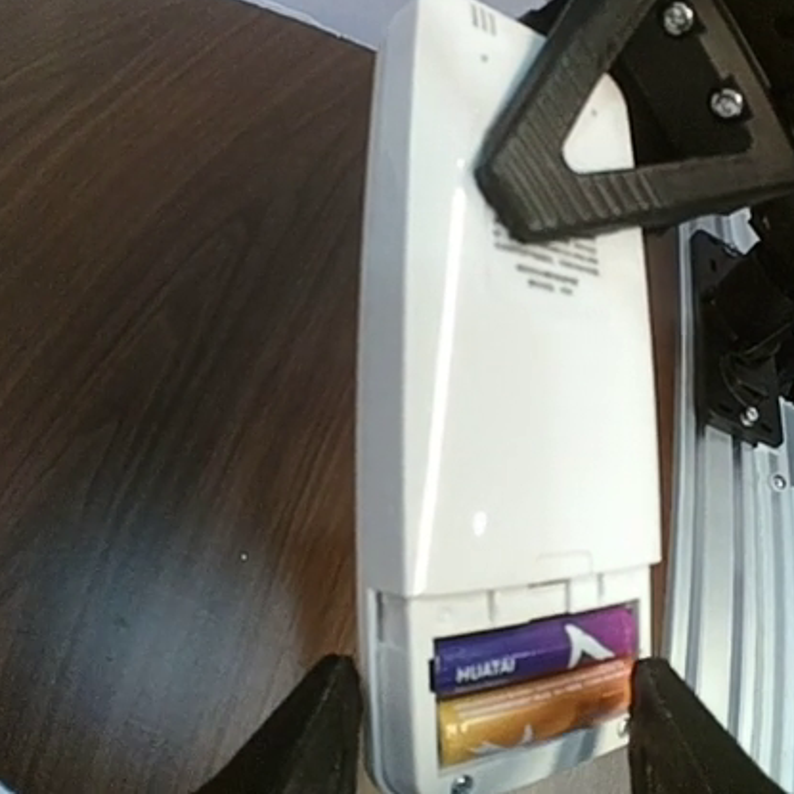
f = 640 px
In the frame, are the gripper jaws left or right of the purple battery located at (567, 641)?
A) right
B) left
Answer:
B
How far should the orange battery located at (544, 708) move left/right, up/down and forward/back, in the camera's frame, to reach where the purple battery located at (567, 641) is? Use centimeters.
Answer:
0 cm right; 1 cm up; 0 cm forward
